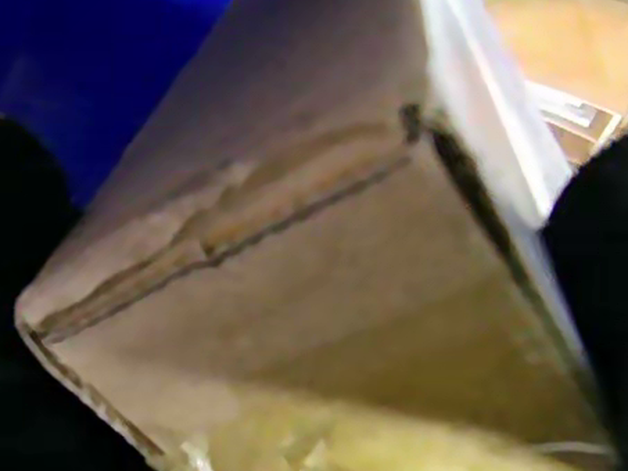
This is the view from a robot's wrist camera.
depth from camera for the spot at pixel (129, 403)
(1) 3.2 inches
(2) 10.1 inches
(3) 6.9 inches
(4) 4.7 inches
1
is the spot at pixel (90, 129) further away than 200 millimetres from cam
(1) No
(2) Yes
2
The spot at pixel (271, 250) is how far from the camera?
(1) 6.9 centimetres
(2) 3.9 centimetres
1
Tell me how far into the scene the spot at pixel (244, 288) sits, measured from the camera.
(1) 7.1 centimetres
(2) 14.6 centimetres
1
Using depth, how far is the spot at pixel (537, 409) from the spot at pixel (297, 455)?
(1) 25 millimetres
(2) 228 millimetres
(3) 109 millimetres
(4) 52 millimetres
1
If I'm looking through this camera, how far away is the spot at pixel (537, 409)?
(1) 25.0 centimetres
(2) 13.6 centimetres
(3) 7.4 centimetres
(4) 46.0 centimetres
3
